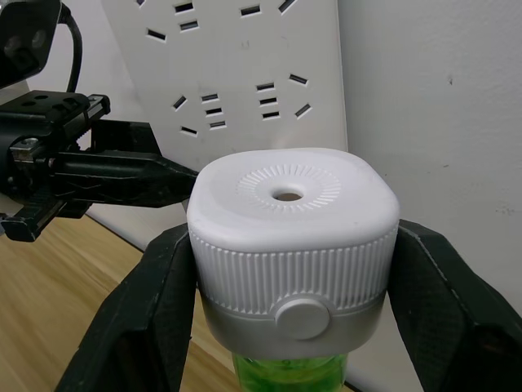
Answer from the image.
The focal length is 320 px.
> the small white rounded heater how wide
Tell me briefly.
Maybe 4.9 cm.
